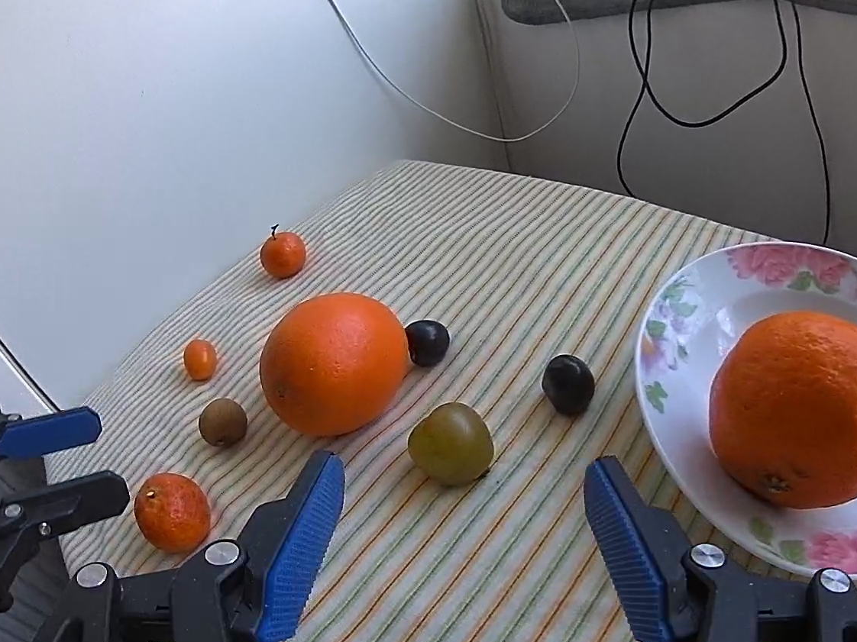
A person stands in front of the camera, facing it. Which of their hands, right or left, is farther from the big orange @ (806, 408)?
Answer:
Right
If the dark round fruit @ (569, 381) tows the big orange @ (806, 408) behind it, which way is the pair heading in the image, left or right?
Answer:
Left
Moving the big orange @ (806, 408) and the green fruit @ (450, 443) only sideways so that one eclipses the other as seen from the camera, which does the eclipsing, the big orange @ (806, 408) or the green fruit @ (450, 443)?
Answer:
The big orange
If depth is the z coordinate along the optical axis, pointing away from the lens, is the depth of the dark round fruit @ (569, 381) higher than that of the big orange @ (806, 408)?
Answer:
Yes
